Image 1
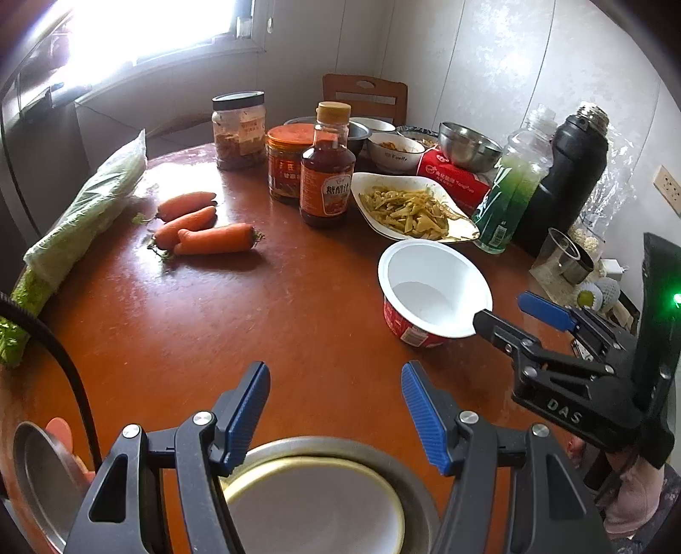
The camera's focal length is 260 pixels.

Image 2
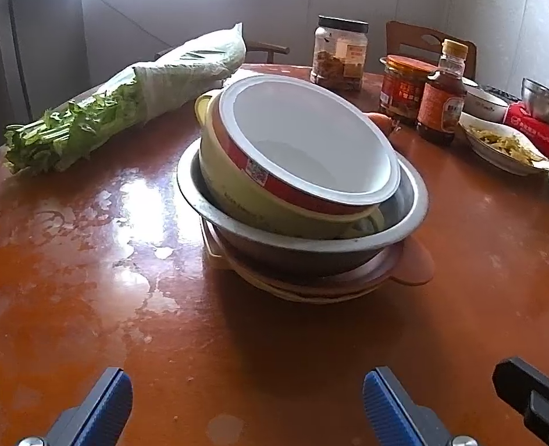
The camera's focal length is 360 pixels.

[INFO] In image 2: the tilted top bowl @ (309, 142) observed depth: 9 inches
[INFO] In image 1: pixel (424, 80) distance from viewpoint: 32 inches
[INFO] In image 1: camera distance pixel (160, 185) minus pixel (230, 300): 5 inches
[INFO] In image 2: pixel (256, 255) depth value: 7 inches
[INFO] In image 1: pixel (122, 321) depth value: 8 inches
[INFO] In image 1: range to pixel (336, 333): 9 inches
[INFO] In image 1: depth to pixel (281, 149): 11 inches
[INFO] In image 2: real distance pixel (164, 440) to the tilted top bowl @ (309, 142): 8 inches
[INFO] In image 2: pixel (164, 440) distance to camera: 6 inches
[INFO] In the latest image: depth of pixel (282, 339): 8 inches
